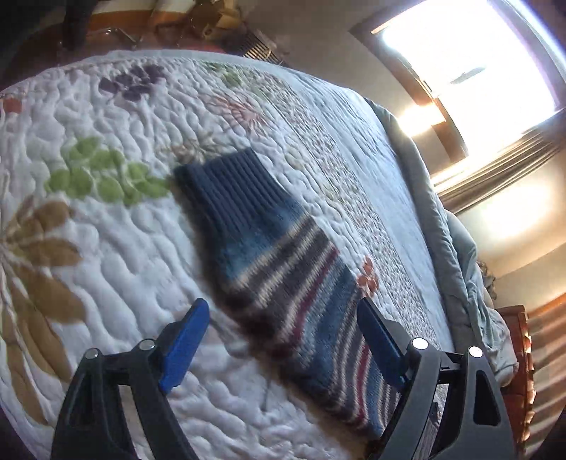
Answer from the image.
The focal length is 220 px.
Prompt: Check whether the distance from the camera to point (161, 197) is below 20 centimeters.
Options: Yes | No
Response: Yes

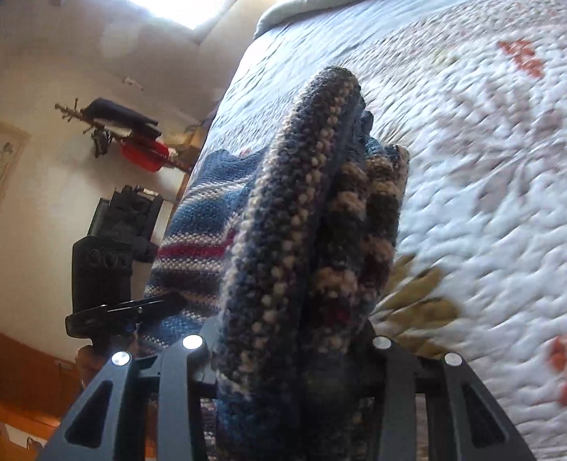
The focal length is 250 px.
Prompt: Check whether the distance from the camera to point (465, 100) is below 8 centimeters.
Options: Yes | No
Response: No

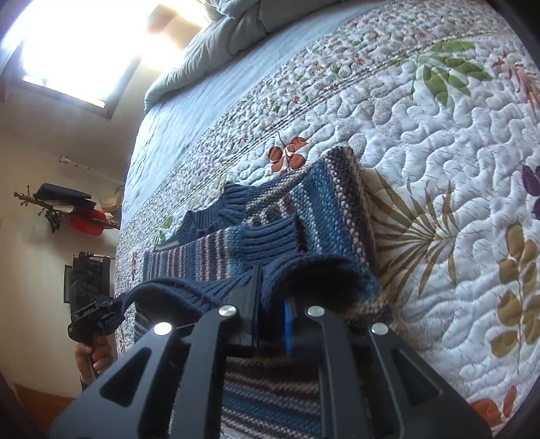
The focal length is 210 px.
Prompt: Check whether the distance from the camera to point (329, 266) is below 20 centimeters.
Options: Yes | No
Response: Yes

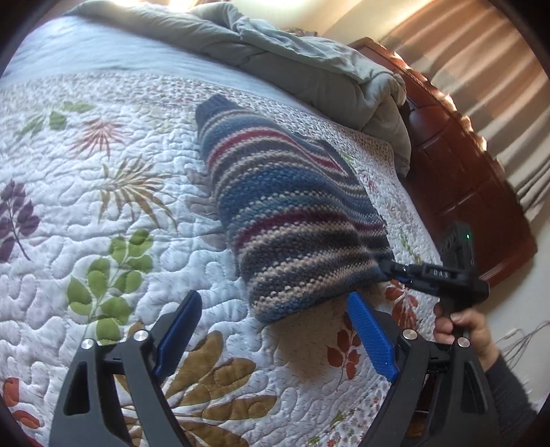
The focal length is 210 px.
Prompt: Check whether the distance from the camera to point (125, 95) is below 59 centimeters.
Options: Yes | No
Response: Yes

